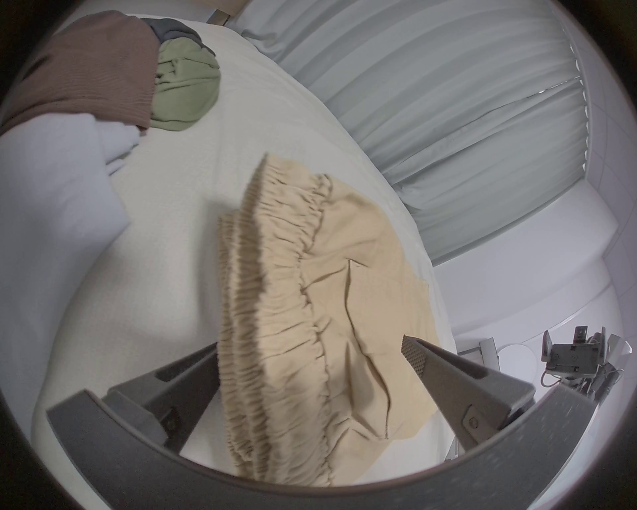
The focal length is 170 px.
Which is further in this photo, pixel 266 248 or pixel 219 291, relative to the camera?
pixel 219 291

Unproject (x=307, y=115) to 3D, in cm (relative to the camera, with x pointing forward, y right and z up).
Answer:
(37.7, -2.9, 37.1)

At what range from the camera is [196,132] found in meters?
0.11

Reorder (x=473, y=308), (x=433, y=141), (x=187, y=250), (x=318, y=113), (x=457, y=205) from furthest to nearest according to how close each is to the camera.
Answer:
(x=473, y=308), (x=457, y=205), (x=433, y=141), (x=318, y=113), (x=187, y=250)

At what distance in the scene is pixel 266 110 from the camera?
0.721 feet

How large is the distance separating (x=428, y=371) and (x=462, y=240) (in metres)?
2.07

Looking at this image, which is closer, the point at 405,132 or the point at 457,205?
the point at 405,132

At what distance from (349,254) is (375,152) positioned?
48.20 inches

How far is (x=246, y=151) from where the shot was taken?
0.486 feet

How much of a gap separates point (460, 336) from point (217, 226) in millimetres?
2560

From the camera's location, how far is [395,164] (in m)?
1.07

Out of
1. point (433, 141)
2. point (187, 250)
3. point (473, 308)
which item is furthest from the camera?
point (473, 308)

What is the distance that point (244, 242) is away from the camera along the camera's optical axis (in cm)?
6.3

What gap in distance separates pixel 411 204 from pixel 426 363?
148.4 cm

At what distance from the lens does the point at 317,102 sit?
66.5 centimetres

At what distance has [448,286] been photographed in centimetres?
170.9

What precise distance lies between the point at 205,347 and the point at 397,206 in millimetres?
941

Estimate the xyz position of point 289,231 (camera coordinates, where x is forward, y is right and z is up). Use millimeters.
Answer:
(71, -12, 10)

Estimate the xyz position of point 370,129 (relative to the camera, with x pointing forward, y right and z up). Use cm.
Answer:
(89.7, 32.1, 77.7)

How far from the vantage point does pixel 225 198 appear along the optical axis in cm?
11.3

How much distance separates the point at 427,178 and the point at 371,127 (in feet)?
1.88

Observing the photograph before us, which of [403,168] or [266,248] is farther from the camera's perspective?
[403,168]

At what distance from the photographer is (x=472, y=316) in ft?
4.98
